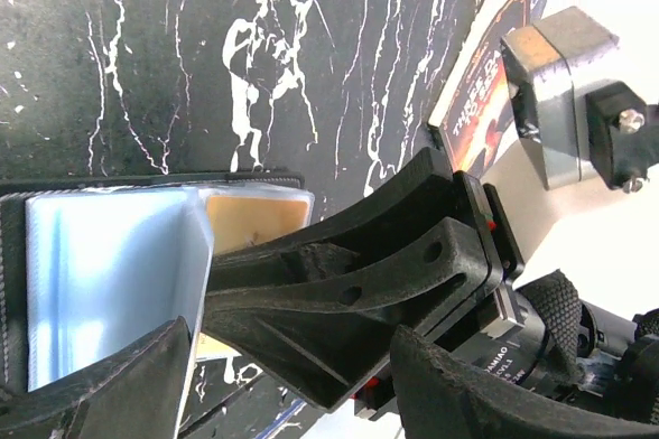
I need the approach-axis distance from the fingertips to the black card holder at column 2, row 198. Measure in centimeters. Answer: ~2.0 centimeters
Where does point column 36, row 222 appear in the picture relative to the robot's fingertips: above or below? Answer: above
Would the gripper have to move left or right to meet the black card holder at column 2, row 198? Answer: left
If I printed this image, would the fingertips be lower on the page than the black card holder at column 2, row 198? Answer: yes
